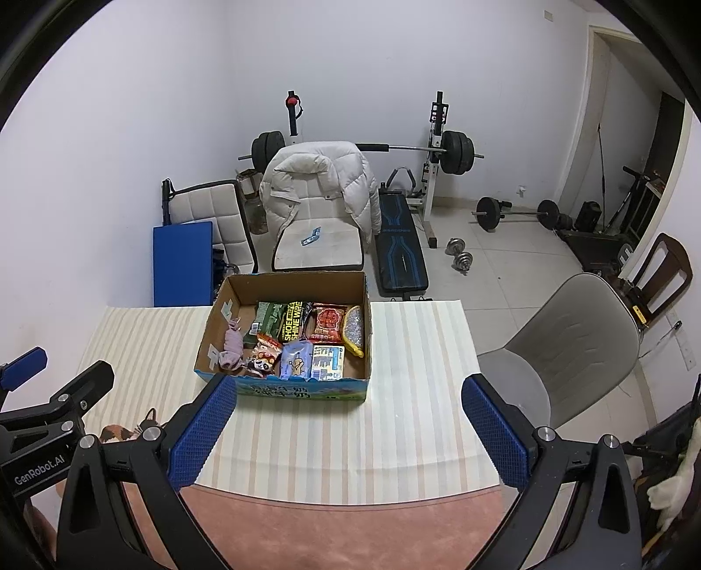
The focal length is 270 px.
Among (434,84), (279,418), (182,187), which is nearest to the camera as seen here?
(279,418)

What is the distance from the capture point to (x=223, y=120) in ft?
4.33

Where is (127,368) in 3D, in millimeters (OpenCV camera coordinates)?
(-580, 183, 512)

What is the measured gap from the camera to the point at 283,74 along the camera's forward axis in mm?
1310

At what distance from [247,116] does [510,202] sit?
2.35 meters

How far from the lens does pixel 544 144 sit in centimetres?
159.3

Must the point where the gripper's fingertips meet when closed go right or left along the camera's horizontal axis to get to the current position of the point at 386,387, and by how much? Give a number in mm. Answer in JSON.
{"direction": "right", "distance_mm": 71}

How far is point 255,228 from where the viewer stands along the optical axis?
6.577 ft

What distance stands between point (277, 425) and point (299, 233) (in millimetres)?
1024

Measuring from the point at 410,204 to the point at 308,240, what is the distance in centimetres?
110.3

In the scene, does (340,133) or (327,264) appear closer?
(327,264)

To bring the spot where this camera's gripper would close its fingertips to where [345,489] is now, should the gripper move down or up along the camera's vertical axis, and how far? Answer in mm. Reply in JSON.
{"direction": "down", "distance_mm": 283}

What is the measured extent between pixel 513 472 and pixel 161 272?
4.052 ft

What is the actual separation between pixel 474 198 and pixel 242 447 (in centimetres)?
245.2

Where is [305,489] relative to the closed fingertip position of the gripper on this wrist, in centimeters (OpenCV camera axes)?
(-7.5, 28.5, 23.9)

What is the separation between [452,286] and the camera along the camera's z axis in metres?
1.59

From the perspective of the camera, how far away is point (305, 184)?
49.16 inches

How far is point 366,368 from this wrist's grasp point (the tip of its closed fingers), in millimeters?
347

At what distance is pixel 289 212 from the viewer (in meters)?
1.32

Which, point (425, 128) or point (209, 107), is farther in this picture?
point (425, 128)

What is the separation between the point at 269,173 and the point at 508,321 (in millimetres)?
1554

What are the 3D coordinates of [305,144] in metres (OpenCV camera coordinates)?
(-0.218, -0.755, 1.161)

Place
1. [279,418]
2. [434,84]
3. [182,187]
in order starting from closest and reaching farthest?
[279,418], [182,187], [434,84]

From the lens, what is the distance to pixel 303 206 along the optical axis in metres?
1.33

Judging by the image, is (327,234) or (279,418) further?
(327,234)

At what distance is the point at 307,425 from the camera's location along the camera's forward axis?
0.45m

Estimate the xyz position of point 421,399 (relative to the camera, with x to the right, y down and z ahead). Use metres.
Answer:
(0.142, 0.199, 0.496)
